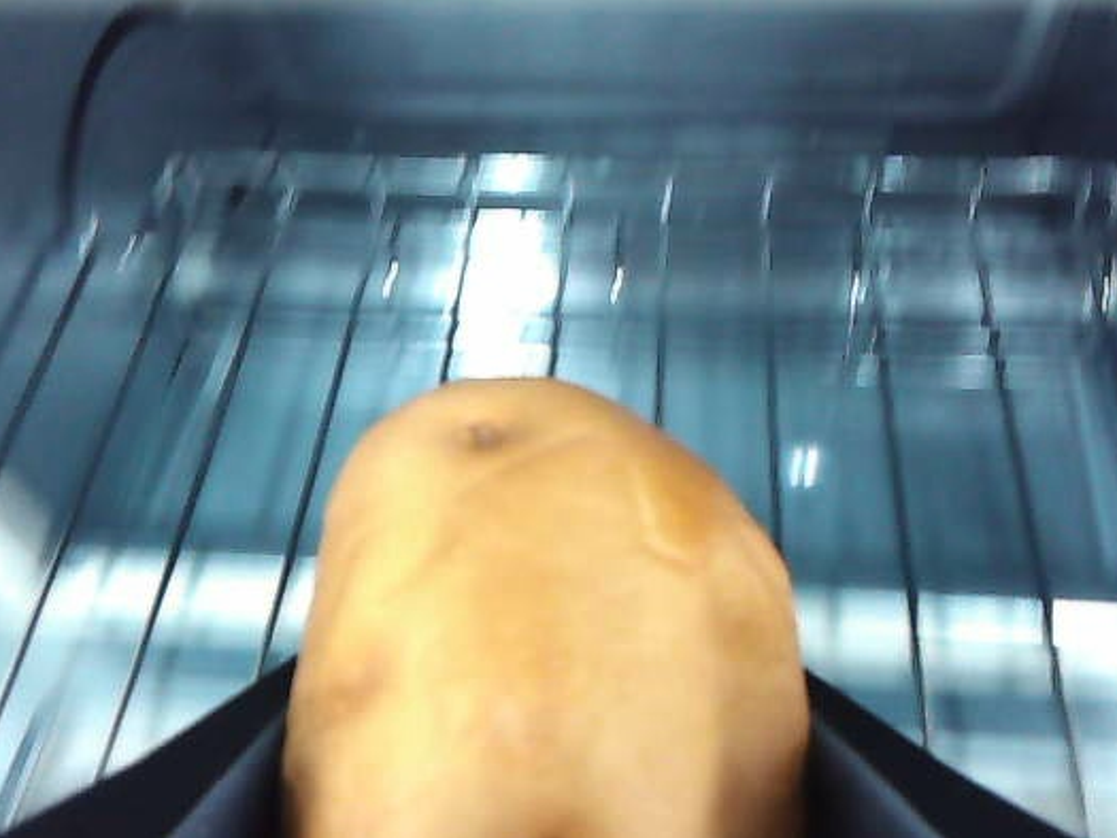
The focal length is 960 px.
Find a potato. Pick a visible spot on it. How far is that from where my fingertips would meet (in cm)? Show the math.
Where the fingertips would meet: pixel (552, 673), depth ≈ 13.4 cm
Potato: pixel (549, 692), depth ≈ 8.5 cm
Forward = object depth − fingertip depth = 8.5 − 13.4 = -4.9 cm
Right of the fingertips ≈ 0.0 cm
Down from the fingertips ≈ -0.8 cm
Straight-line distance = √(forward² + right² + down²) = √((-4.9)² + 0.0² + (-0.8)²) = 5.0 cm
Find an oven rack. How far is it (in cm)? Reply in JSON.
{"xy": [494, 298], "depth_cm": 30.3}
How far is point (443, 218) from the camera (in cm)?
31.1
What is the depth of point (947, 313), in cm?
28.5
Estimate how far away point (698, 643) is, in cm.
9.2
